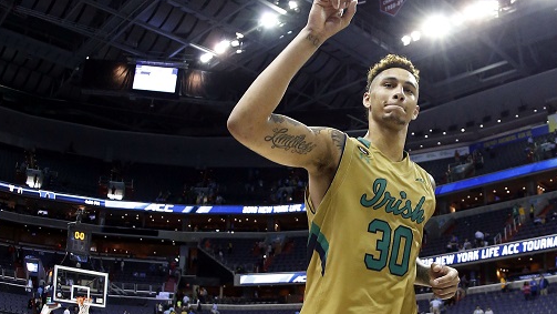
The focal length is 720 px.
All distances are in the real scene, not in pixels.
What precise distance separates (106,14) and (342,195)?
36.1 metres

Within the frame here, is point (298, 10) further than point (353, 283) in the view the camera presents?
Yes

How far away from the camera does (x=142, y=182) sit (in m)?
50.1

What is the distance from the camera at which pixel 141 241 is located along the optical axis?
51.1m

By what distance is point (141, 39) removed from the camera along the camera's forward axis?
131 ft

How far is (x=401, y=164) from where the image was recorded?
133 inches

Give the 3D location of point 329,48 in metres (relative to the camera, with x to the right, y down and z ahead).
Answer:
(2.79, -5.93, 39.36)

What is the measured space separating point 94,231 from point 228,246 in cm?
868

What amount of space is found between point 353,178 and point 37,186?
149ft

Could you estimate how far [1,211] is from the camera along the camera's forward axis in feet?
147

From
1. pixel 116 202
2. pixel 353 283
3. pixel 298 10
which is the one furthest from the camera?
pixel 116 202

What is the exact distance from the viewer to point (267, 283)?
140ft

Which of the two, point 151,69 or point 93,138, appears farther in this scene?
point 93,138

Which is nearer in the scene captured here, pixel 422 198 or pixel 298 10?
pixel 422 198

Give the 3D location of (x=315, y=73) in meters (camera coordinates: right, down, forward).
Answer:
(2.14, -4.85, 42.08)

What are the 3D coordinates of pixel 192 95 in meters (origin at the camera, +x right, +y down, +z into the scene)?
(-4.53, -3.20, 37.88)

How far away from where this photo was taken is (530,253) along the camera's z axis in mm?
34506

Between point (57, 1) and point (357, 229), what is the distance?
118 ft

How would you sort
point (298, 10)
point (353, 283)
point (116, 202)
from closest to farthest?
point (353, 283), point (298, 10), point (116, 202)

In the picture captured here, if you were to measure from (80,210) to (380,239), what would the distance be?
46240 millimetres

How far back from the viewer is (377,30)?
1465 inches

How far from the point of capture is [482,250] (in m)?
36.2

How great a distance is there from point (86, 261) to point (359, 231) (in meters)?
38.3
